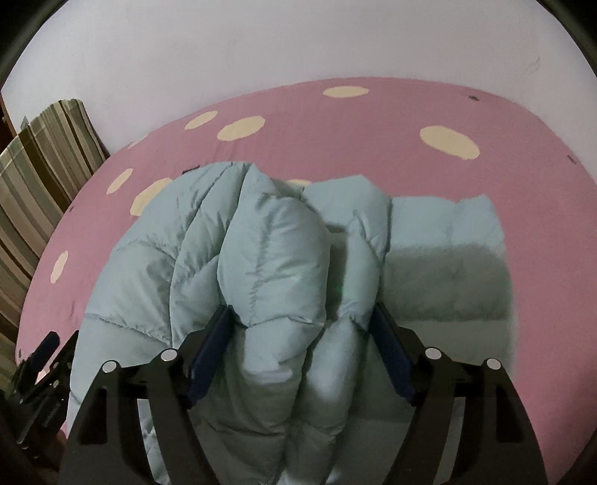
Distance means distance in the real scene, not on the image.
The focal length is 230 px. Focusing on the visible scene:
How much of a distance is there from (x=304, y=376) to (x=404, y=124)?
391 millimetres

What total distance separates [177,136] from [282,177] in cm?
43.4

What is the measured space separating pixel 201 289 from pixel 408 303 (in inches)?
4.50

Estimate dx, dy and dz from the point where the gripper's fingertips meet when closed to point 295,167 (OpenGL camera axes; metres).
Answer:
(-0.009, 0.147, -0.161)

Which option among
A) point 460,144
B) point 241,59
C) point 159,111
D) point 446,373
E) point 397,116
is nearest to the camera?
point 446,373

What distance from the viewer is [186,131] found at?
502mm

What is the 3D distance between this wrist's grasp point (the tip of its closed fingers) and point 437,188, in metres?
0.213

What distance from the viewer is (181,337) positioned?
95mm

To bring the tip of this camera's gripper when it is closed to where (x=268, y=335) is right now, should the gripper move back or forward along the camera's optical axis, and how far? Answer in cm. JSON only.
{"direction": "back", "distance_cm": 3.9}

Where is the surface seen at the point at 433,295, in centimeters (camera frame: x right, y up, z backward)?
(7.8, -2.6, -11.8)

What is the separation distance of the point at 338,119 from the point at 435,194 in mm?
230

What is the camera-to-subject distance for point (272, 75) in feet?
1.785

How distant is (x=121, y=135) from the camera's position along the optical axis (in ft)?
2.216

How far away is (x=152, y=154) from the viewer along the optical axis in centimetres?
48.5

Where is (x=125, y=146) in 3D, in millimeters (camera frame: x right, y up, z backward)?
(-747, 444, -686)

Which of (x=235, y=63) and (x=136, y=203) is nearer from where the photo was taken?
(x=136, y=203)

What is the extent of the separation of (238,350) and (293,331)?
29mm

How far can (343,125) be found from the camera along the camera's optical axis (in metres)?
0.338

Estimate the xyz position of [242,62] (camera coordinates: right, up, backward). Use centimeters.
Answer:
(-18.0, 57.5, -50.8)

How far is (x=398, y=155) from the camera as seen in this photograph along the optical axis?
0.271m

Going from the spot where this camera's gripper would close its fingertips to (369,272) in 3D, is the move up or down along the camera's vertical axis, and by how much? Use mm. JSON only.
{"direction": "up", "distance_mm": 26}

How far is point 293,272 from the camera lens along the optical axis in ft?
0.313

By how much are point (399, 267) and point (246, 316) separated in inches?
3.52

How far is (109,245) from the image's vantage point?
29.8 cm

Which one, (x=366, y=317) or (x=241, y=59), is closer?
(x=366, y=317)

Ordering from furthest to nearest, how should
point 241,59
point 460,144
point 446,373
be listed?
point 241,59 > point 460,144 > point 446,373
